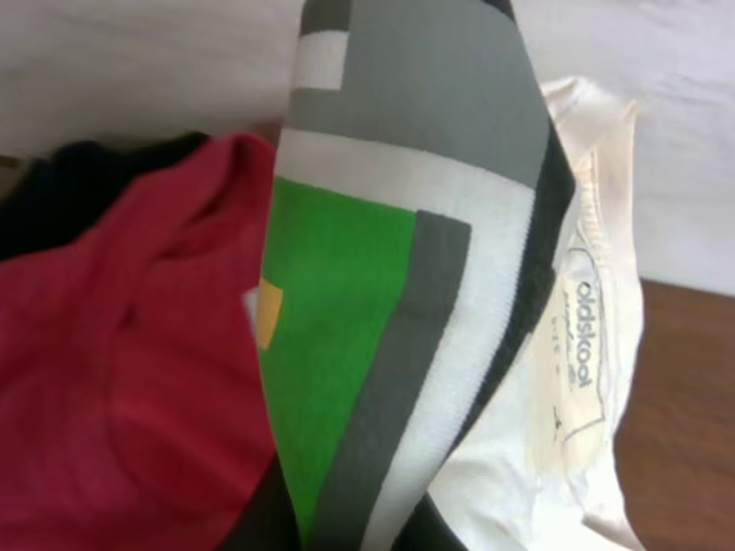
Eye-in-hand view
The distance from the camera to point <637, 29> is 20.3 cm.
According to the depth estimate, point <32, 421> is 18.4 cm from the camera.
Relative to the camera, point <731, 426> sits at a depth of 27.7 cm.
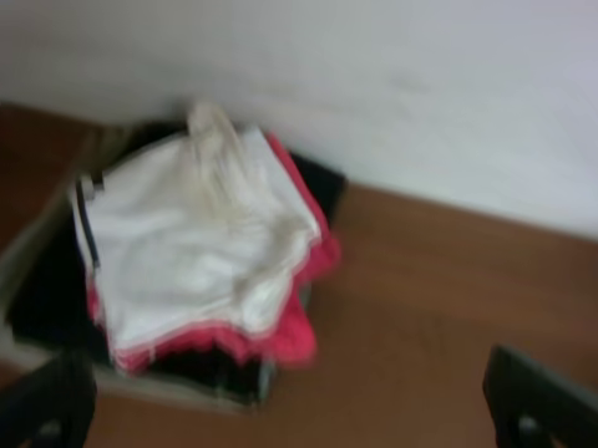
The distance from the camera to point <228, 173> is 38.5 cm.
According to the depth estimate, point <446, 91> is 39.3 cm from the camera.
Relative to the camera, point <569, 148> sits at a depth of 41.7 cm.
